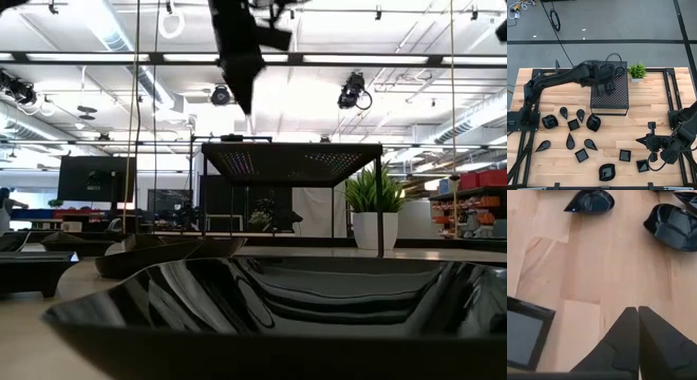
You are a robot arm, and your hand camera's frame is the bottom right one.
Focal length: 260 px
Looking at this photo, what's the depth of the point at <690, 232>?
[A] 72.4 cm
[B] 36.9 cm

[B]

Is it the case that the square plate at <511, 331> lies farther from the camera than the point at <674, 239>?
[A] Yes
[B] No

[B]

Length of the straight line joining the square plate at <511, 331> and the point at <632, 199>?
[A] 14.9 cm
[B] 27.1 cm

[B]

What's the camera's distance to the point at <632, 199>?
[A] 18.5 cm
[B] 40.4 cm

[B]

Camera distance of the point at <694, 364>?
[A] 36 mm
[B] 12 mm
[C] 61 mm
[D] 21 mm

[C]

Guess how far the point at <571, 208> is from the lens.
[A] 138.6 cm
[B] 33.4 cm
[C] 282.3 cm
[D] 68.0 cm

[B]

